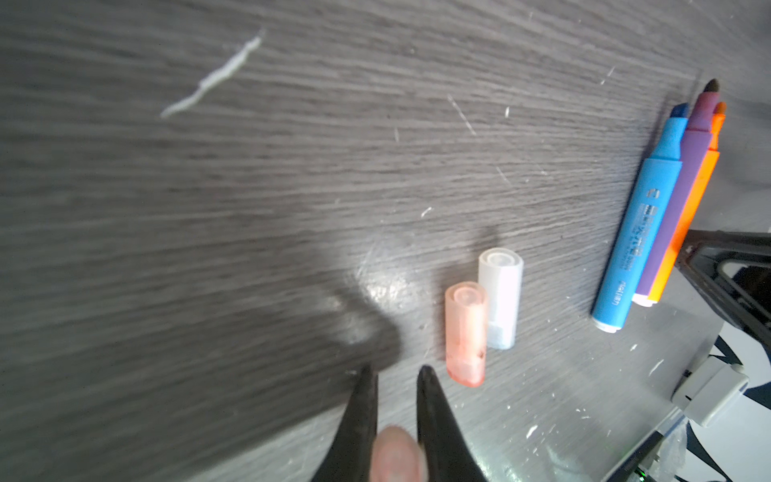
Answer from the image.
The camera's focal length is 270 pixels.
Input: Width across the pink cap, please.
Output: Around 0.6 in.
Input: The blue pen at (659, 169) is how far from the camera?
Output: Around 5.5 in.
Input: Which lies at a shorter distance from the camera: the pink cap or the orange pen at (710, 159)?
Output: The pink cap.
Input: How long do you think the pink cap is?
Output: Around 1.5 in.
